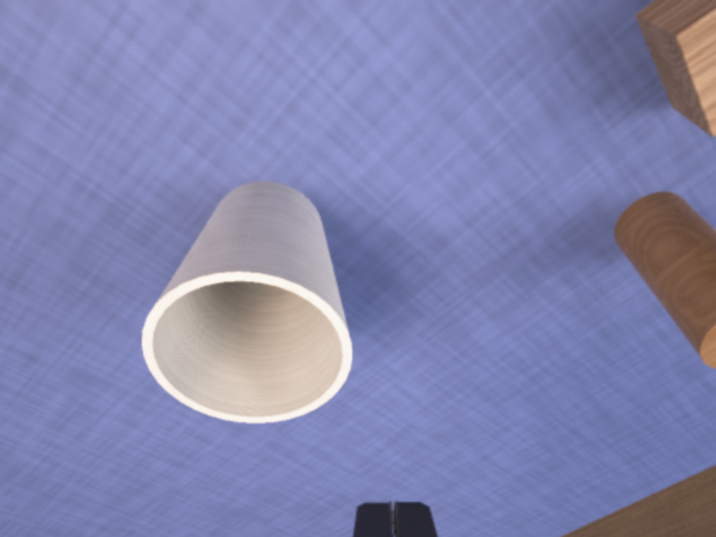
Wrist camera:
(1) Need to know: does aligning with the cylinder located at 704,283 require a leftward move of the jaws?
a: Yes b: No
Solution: b
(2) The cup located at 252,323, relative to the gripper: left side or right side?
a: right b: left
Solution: b
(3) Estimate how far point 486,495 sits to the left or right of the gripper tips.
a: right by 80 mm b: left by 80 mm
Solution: a
